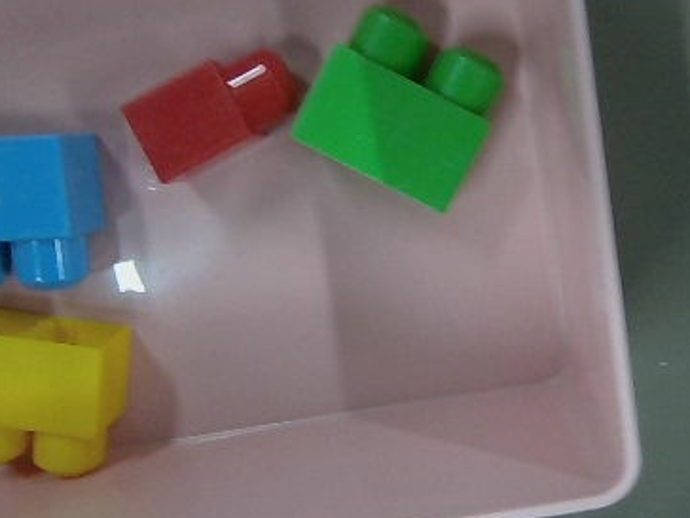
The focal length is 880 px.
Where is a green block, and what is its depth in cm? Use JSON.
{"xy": [414, 135], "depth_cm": 31.3}
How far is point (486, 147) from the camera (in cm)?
34.5
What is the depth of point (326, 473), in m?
0.312
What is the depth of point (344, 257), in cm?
35.3
